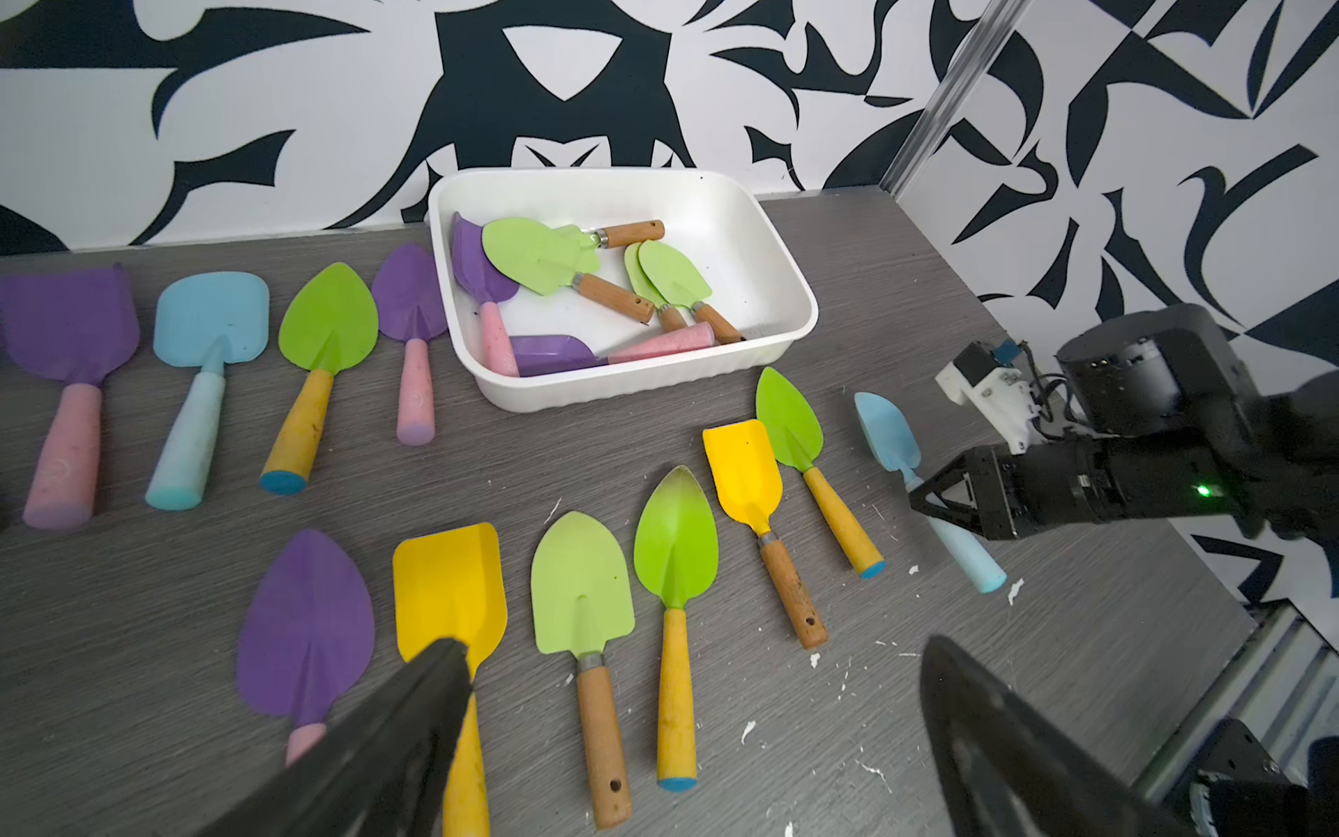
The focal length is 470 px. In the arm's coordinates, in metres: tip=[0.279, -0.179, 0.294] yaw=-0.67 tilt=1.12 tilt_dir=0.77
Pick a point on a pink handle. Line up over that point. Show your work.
Pink handle: pixel (415, 428)
Spot straight below the gripper: (584, 736)
Gap right in the image ~ -0.150 m
Gap up in the image ~ 0.182 m
Image right, in the arm's axes = (cos(yaw), sin(yaw)) = (cos(-0.67), sin(-0.67)) = (0.784, -0.621)
Image up, in the arm's axes = (-sin(yaw), cos(yaw)) = (0.621, 0.784)
Move = gap right * image right + gap up * image up = -0.150 * (0.784, -0.621) + 0.182 * (0.621, 0.784) = (-0.005, 0.236) m
New position = tip + move = (0.279, -0.179) + (-0.005, 0.236) = (0.274, 0.057) m
Distance to move = sqrt((-0.005)**2 + 0.236**2) = 0.236 m
Lined up before moving (within 0.02 m)? 0.236 >= 0.02, so no
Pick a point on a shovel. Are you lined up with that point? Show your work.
Shovel: pixel (448, 565)
Spot straight below the gripper: (584, 736)
Gap right in the image ~ -0.105 m
Gap up in the image ~ 0.093 m
Image right, in the arm's axes = (cos(yaw), sin(yaw)) = (cos(-0.67), sin(-0.67)) = (0.784, -0.621)
Image up, in the arm's axes = (-sin(yaw), cos(yaw)) = (0.621, 0.784)
Move = gap right * image right + gap up * image up = -0.105 * (0.784, -0.621) + 0.093 * (0.621, 0.784) = (-0.025, 0.138) m
New position = tip + move = (0.279, -0.179) + (-0.025, 0.138) = (0.254, -0.041) m
Distance to move = sqrt((-0.025)**2 + 0.138**2) = 0.140 m
Lined up (within 0.02 m)? 0.140 >= 0.02, so no
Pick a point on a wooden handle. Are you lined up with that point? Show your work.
Wooden handle: pixel (811, 632)
Spot straight below the gripper: (584, 736)
Gap right in the image ~ 0.164 m
Gap up in the image ~ 0.064 m
Image right, in the arm's axes = (cos(yaw), sin(yaw)) = (cos(-0.67), sin(-0.67)) = (0.784, -0.621)
Image up, in the arm's axes = (-sin(yaw), cos(yaw)) = (0.621, 0.784)
Move = gap right * image right + gap up * image up = 0.164 * (0.784, -0.621) + 0.064 * (0.621, 0.784) = (0.168, -0.052) m
New position = tip + move = (0.279, -0.179) + (0.168, -0.052) = (0.447, -0.231) m
Distance to move = sqrt(0.168**2 + (-0.052)**2) = 0.176 m
Lined up (within 0.02 m)? 0.176 >= 0.02, so no
